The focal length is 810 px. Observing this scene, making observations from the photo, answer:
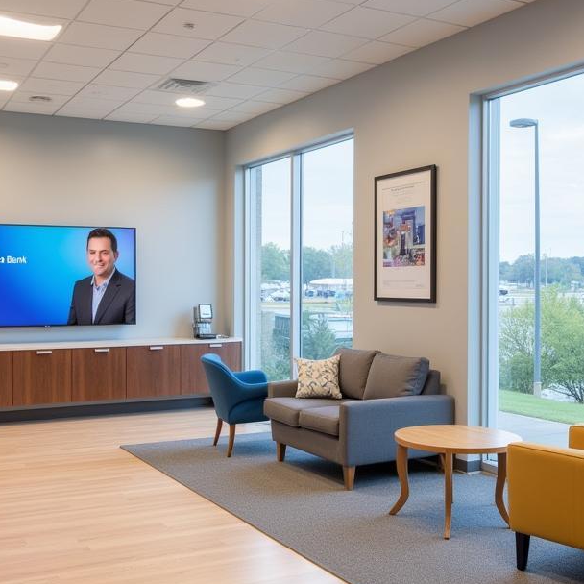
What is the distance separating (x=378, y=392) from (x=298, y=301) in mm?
2502

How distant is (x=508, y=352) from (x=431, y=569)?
227cm

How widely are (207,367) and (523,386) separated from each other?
2404mm

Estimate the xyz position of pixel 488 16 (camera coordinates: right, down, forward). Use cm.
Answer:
(132, -185, 549)

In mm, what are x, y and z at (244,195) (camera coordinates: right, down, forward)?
(-545, -1105, 9308)

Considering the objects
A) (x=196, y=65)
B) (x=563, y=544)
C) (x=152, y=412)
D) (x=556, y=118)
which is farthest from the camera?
(x=152, y=412)

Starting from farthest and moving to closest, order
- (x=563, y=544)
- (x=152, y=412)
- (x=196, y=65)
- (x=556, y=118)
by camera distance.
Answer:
(x=152, y=412)
(x=196, y=65)
(x=556, y=118)
(x=563, y=544)

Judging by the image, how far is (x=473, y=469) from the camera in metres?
5.96

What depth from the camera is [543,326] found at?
17.9ft

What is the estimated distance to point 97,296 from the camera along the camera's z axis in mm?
8687

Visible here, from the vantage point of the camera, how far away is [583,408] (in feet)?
16.7

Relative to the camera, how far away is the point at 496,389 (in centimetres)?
583

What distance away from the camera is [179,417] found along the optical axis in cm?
836

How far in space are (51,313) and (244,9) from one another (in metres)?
4.39

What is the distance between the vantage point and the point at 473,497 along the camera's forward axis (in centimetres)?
521

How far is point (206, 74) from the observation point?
6.90 metres

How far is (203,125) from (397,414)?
479cm

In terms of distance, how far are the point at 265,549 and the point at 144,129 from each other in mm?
5969

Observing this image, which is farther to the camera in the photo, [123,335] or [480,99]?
[123,335]

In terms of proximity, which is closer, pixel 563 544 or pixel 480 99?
pixel 563 544

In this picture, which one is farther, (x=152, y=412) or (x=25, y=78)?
(x=152, y=412)

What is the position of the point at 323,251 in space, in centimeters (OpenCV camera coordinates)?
(30, -40, 797)

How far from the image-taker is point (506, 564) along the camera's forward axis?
154 inches
